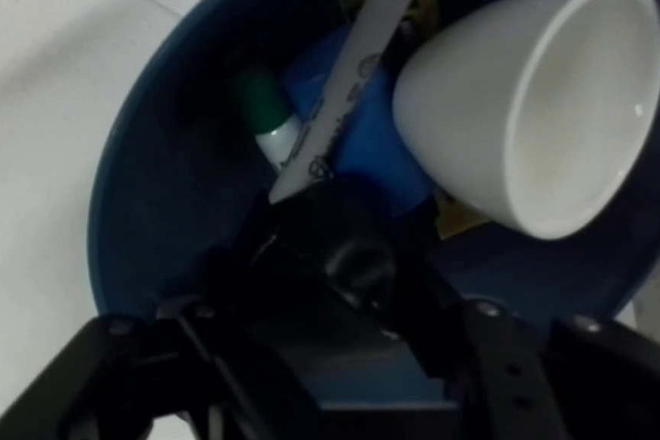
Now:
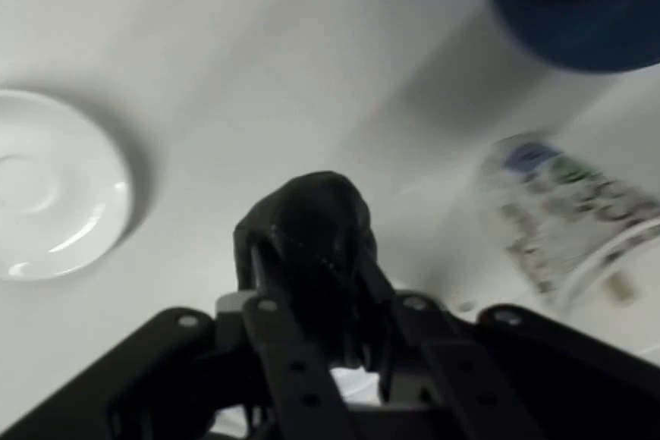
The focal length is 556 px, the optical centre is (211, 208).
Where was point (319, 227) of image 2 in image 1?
moved
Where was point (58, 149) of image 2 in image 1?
out of view
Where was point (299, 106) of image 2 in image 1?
out of view
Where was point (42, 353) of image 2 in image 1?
out of view
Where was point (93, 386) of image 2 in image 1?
on the gripper
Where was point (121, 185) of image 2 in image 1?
out of view
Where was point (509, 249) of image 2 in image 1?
out of view
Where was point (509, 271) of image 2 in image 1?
out of view
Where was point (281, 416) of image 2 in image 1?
on the gripper
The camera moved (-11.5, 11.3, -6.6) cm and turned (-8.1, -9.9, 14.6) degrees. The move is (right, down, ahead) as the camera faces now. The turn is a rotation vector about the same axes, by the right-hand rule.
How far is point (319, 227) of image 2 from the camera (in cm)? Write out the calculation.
In image 1: it moved, so can't triangulate
Depth: about 15.1 cm
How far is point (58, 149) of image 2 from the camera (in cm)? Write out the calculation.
In image 1: out of view, so can't triangulate
Depth: about 30.7 cm
